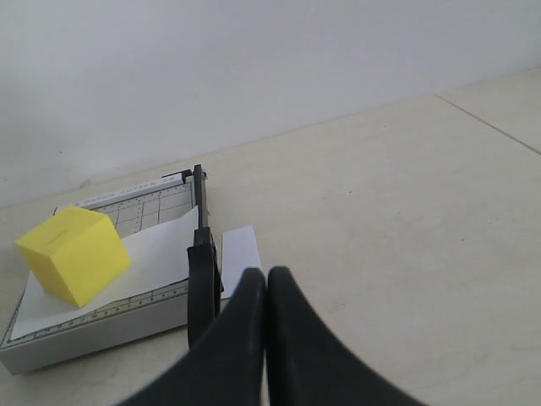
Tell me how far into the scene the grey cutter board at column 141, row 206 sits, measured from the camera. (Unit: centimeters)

50.6 cm

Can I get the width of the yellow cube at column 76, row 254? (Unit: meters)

0.081 m

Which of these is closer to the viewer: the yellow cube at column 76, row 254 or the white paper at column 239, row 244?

the yellow cube

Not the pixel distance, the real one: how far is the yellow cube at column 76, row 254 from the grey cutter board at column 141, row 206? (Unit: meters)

0.147 m

